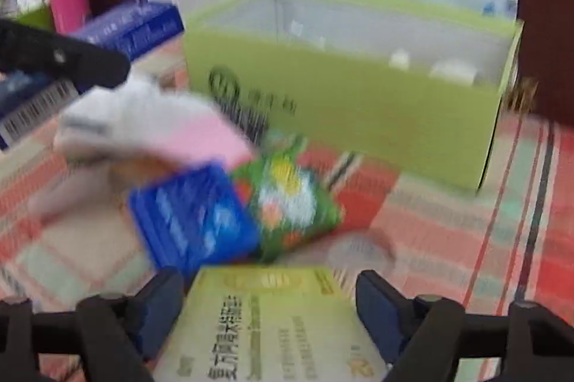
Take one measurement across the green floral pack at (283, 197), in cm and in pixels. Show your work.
Actual span ≈ 6.7 cm
Endpoints: (262, 153), (305, 243)
Span in the image = √((305 − 262)² + (243 − 153)²) = 100 px
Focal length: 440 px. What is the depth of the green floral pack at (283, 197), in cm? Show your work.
Distance from the camera = focal length × actual span ÷ span in the image = 440 × 6.7 ÷ 100 = 29.5 cm
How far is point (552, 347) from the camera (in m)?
0.07
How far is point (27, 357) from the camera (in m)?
0.06
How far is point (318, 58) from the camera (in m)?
0.31
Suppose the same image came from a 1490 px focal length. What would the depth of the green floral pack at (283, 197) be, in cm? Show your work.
Distance from the camera = focal length × actual span ÷ span in the image = 1490 × 6.7 ÷ 100 = 99.8 cm
